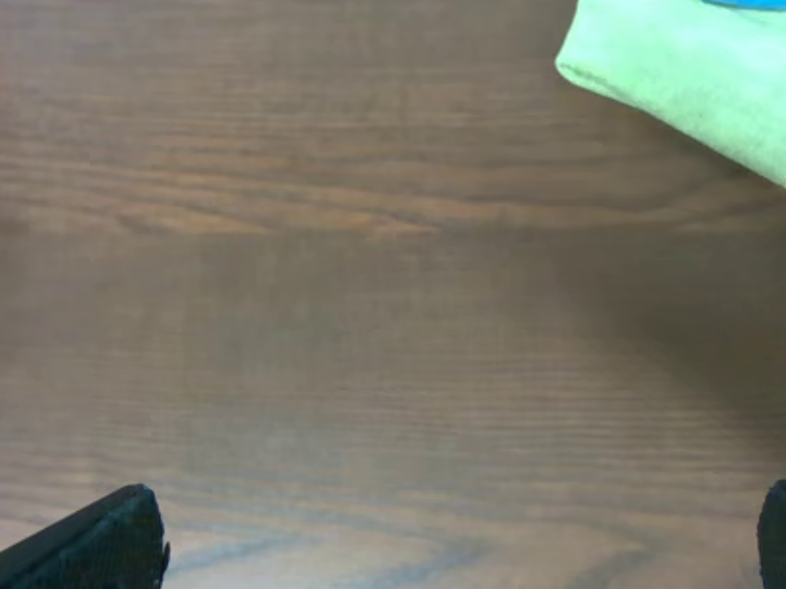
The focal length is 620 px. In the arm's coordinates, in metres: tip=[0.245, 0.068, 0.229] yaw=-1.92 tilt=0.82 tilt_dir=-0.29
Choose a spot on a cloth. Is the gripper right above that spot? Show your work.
Cloth: pixel (752, 77)
Spot straight below the gripper: (483, 551)
Gap right in the picture ≈ 0.175 m
Gap up in the picture ≈ 0.277 m
Picture right, in the arm's axes = (cos(yaw), sin(yaw)) = (cos(-1.92), sin(-1.92)) = (-0.342, -0.940)
Picture up, in the arm's axes = (-sin(yaw), cos(yaw)) = (0.940, -0.342)
Move = gap right × picture right + gap up × picture up = 0.175 × (-0.342, -0.940) + 0.277 × (0.940, -0.342) = (0.201, -0.259) m
New position = tip + move = (0.245, 0.068) + (0.201, -0.259) = (0.446, -0.191) m
Length of the move = √(0.201² + (-0.259)²) = 0.328 m
Lined up (within 0.02 m)? 0.328 ≥ 0.02, so no
